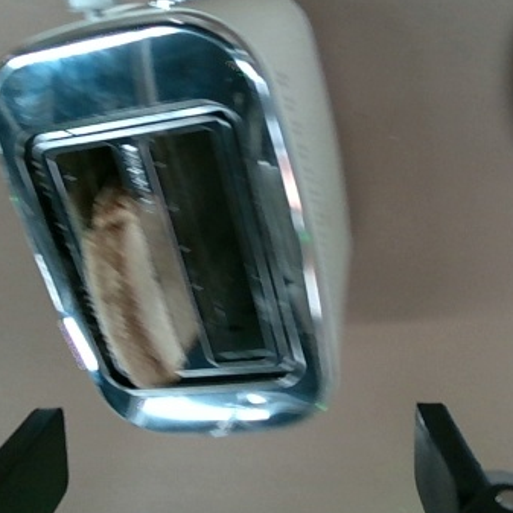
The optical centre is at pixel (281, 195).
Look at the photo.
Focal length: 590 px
> What are the camera-frame x, y, z coordinates of the toaster, in centimeters? The axes are x right, y down, z forward.
(-5.8, -3.2, 28.3)
